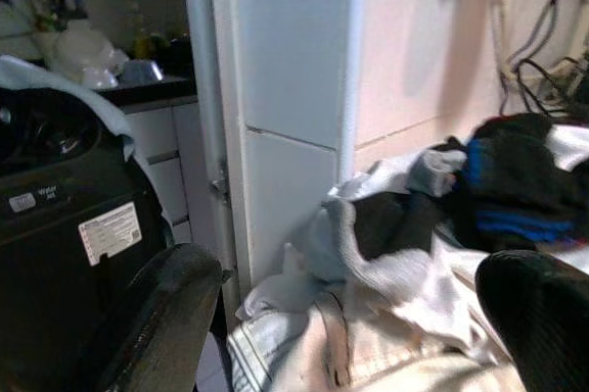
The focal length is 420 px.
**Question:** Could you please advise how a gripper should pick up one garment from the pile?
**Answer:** Pinch a loose fold of a garment on top and lift it slowly so the others don't get dragged along.

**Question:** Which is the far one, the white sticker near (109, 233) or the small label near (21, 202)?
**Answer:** The white sticker.

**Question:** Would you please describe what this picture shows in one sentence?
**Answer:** A pair of dark gripper fingers faces a heap of mixed clothes beside a tiled wall, with a black appliance on the left and a kitchen counter visible through a doorway.

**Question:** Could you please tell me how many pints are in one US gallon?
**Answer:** There are eight US pints in one US gallon.

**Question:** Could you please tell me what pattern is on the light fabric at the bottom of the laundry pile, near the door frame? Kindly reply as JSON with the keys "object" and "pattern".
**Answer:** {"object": "light fabric", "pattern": "stripes"}

